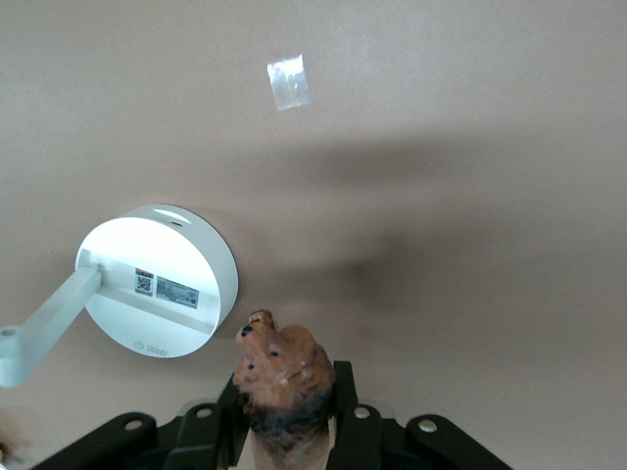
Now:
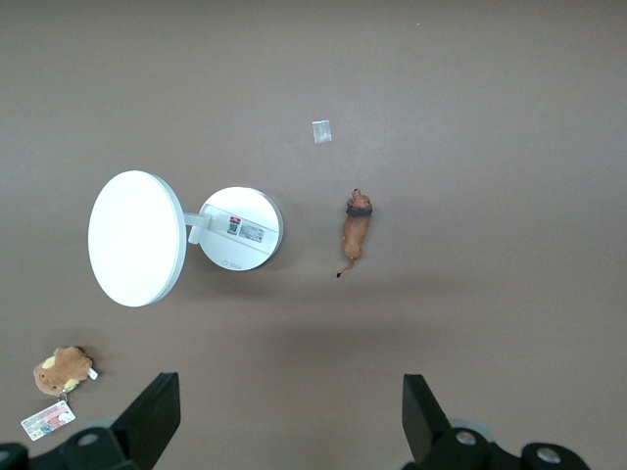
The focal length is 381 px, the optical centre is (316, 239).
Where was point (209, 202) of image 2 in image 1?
[87, 246]
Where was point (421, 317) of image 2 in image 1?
[491, 414]
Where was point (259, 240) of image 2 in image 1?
[192, 304]
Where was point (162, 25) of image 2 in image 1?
out of view
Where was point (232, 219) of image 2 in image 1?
[139, 272]
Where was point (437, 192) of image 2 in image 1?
[539, 200]
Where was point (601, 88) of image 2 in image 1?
out of view
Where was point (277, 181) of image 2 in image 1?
[215, 191]
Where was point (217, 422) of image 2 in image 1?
out of view
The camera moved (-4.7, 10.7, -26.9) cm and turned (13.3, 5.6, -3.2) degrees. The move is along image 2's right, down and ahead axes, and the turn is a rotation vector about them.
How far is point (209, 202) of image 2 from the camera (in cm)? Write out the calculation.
In image 1: (87, 246)
Lens distortion: small
With the camera's turn undone = (87, 246) rotated by (-13.3, -5.6, 3.2) degrees = (22, 325)
Parallax in x = 22 − 209 = -187 px
Pixels from centre = 22 − 316 = -294 px
Depth = (focal length × move right − pixels from centre × move ahead) / parallax = (381 × (-4.7) − (-294) × (-26.9)) / (-187) = (-1790.7 − 7908.6) / (-187) = -9699.3 / (-187) = 51.9 cm
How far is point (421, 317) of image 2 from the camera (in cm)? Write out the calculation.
In image 1: (491, 414)
Lens distortion: small
With the camera's turn undone = (491, 414) rotated by (-13.3, -5.6, 3.2) degrees = (457, 536)
Parallax in y = 536 − 317 = 219 px
Pixels from centre = 536 − 239 = 297 px
Depth = (focal length × move down − pixels from centre × move ahead) / parallax = (381 × 10.7 − 297 × (-26.9)) / 219 = (4076.7 − (-7989.3)) / 219 = 12066 / 219 = 55.1 cm
